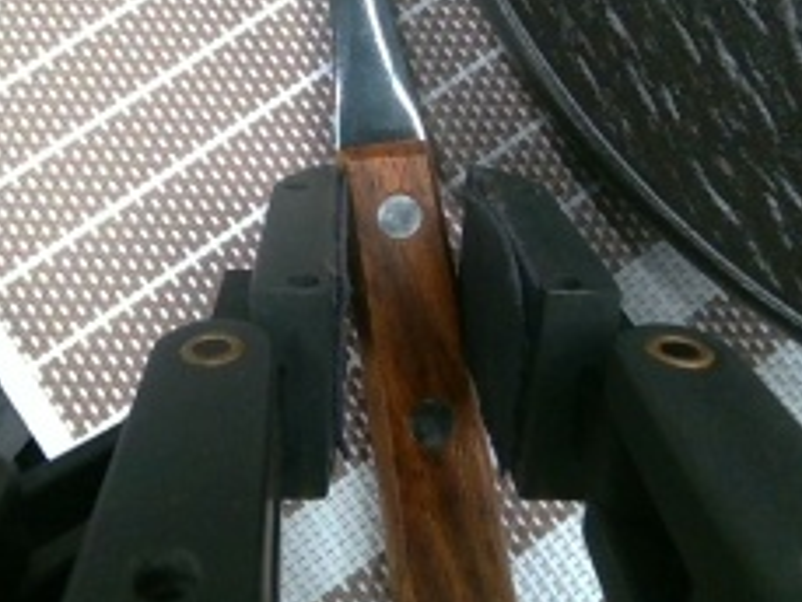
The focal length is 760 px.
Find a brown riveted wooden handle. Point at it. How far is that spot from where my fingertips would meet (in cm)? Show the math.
Where the fingertips would meet: pixel (401, 257), depth ≈ 11.2 cm
Brown riveted wooden handle: pixel (439, 495), depth ≈ 8.7 cm
Ahead = object depth - fingertip depth = 8.7 - 11.2 = -2.5 cm
Right of the fingertips ≈ 0.2 cm
Down from the fingertips ≈ 2.6 cm
Distance = sqrt(ahead^2 + right^2 + down^2) = sqrt((-2.5)^2 + 0.2^2 + 2.6^2) = 3.6 cm
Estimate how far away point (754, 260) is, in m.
0.091
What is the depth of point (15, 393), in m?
0.107
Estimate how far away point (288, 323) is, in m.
0.074
